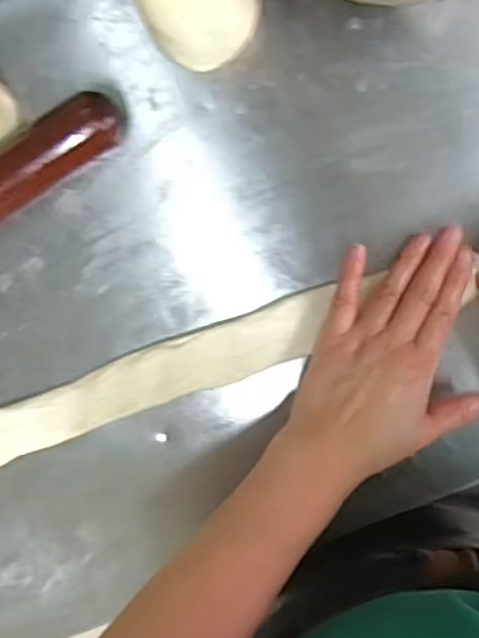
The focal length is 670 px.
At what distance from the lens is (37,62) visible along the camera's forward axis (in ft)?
1.570

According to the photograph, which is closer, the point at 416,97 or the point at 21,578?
the point at 416,97

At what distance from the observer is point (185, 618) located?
0.333 m

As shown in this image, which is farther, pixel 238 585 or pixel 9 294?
pixel 9 294

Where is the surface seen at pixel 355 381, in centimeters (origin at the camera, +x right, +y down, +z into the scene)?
(7.2, 3.9, 40.6)

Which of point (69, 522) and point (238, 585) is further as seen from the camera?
point (69, 522)

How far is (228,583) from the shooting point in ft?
1.148

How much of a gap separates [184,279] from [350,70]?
17.9 centimetres

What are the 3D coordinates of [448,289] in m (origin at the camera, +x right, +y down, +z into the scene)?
(0.135, -0.018, 0.419)

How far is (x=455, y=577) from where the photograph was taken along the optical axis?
15.60 inches

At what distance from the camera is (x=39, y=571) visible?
1.657ft

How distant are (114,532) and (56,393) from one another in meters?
0.114

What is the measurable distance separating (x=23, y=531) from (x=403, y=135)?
38.9cm

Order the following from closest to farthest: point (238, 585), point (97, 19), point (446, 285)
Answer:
point (238, 585)
point (446, 285)
point (97, 19)

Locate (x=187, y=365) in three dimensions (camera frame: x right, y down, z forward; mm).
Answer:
(-34, 33, 464)

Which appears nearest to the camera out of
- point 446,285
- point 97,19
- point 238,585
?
point 238,585

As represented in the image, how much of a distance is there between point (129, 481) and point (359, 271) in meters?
0.228

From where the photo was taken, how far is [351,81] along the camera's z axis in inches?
17.57

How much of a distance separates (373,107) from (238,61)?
0.096 m

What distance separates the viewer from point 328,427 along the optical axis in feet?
1.305

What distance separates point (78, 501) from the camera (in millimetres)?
496

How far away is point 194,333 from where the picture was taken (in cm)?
46.0

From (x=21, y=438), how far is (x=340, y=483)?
229 mm
